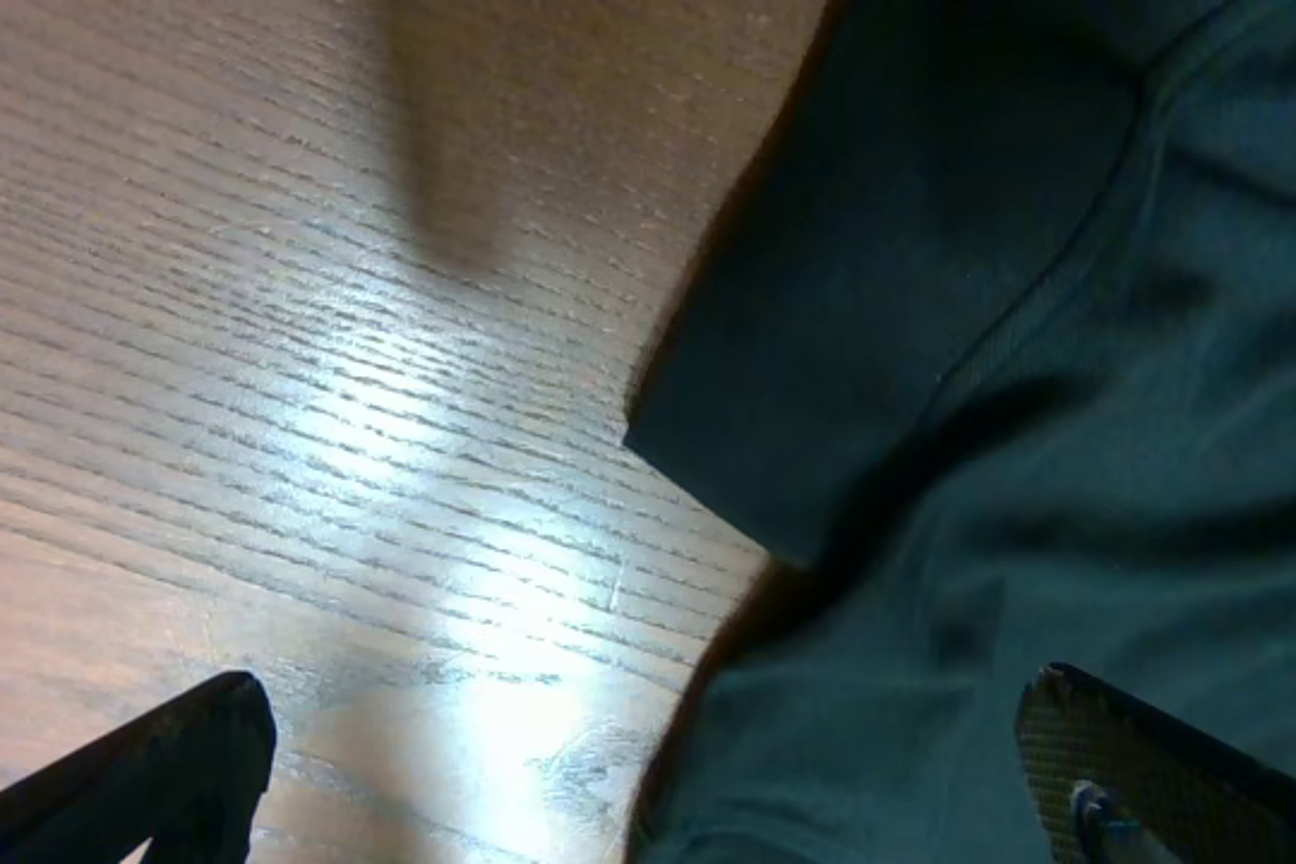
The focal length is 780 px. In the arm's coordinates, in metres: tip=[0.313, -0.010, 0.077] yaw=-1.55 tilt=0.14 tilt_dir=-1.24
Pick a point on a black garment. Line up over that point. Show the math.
Black garment: pixel (1028, 392)
Spot straight below the gripper: (589, 422)
Gap right in the image ~ 0.105 m
Gap up in the image ~ 0.004 m
Image right, in the arm's axes = (cos(yaw), sin(yaw)) = (cos(-1.55), sin(-1.55)) = (0.021, -1.000)
Image up, in the arm's axes = (-sin(yaw), cos(yaw)) = (1.000, 0.021)
Move = gap right * image right + gap up * image up = 0.105 * (0.021, -1.000) + 0.004 * (1.000, 0.021) = (0.006, -0.105) m
Target = tip + move = (0.313, -0.010) + (0.006, -0.105) = (0.319, -0.115) m
Length of the move = sqrt(0.006**2 + (-0.105)**2) = 0.105 m
Lined up to begin with (within 0.02 m)? 0.105 >= 0.02, so no
